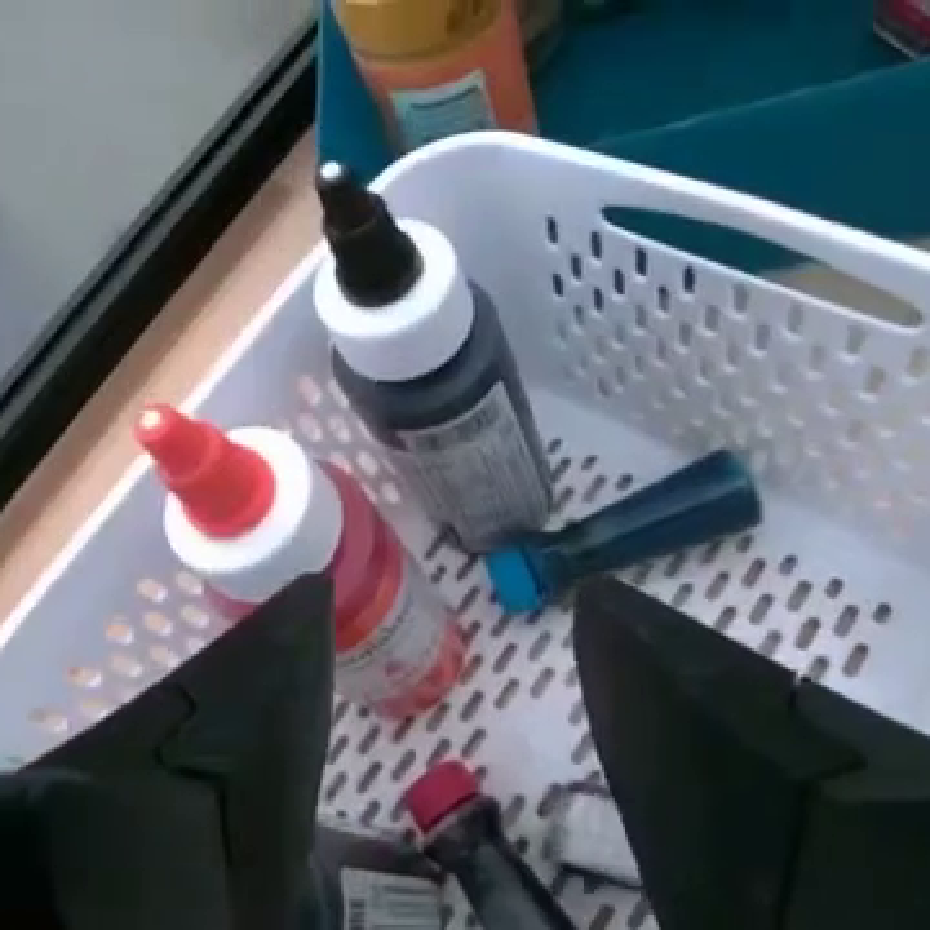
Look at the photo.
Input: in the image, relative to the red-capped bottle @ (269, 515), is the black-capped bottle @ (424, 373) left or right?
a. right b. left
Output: a
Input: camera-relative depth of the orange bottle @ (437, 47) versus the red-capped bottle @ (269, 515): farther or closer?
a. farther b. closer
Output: a
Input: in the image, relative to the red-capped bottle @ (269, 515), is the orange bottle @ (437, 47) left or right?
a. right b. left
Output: a
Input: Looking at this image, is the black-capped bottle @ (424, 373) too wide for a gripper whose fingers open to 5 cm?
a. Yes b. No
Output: b
